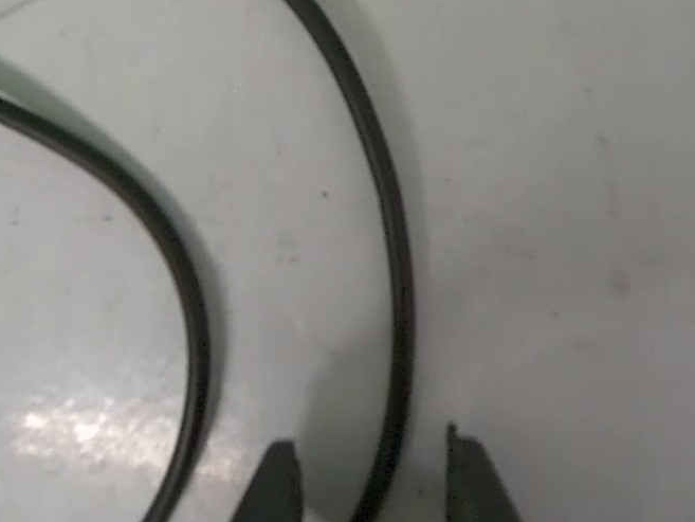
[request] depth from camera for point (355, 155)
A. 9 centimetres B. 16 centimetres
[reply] A.
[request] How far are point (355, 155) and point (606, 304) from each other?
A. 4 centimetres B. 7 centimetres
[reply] A.
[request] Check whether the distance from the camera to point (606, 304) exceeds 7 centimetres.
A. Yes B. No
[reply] A.
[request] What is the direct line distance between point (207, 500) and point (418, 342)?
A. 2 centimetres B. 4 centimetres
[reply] B.
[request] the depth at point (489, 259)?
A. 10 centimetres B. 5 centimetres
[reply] A.
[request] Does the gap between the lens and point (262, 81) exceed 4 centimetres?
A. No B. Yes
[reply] B.
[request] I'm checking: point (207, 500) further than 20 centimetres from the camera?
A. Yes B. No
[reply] B.
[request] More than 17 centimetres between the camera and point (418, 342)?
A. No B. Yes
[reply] A.
